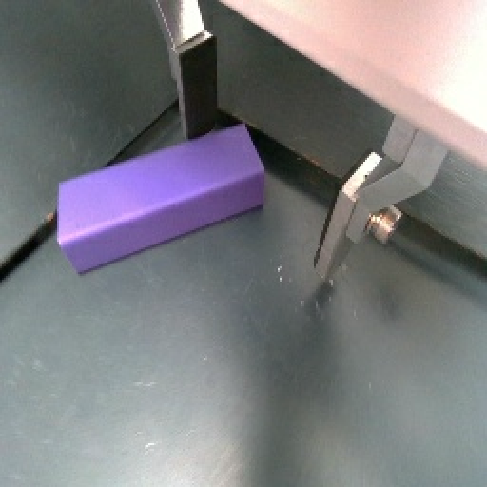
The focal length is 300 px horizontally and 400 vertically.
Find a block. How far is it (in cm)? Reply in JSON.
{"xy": [107, 215], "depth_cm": 13.9}
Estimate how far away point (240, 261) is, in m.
0.150
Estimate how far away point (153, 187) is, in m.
0.146
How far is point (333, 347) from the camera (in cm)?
12.8
